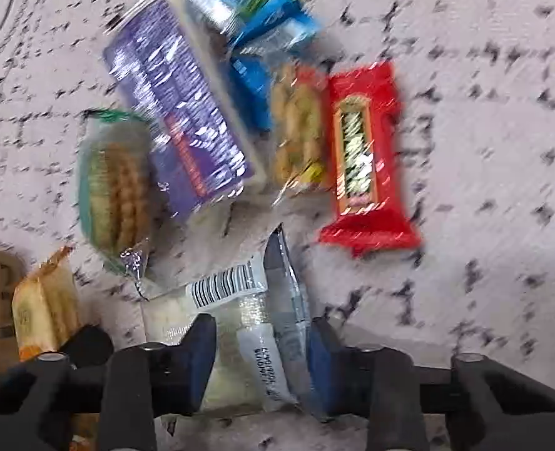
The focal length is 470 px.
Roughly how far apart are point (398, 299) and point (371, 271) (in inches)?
0.55

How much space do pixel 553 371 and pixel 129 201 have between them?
0.554 feet

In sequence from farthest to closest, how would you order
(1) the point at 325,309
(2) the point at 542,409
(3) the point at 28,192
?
(3) the point at 28,192
(1) the point at 325,309
(2) the point at 542,409

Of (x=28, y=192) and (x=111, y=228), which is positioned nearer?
(x=111, y=228)

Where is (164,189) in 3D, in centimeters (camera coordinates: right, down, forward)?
(-4.4, -1.4, 17.7)

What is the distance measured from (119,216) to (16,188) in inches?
6.76

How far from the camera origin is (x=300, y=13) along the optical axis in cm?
17.9

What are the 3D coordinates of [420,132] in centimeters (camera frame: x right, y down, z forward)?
(5.1, -3.3, 15.8)

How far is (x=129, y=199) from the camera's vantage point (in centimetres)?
18.7

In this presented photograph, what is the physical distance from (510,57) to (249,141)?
102mm

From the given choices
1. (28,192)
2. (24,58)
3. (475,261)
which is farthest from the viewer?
(24,58)

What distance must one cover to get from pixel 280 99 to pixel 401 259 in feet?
0.230

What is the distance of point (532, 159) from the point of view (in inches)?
5.32

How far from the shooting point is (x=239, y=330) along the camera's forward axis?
0.459ft

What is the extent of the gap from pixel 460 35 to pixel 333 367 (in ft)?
0.428

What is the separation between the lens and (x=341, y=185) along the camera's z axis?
15.4 centimetres

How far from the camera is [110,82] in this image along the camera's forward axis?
0.862ft

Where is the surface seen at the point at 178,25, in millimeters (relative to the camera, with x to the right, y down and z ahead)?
(-42, -86, 185)

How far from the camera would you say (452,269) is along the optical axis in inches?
5.60

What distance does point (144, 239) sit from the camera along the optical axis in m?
0.194

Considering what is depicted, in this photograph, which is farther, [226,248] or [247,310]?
[226,248]

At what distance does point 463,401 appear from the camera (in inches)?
3.11
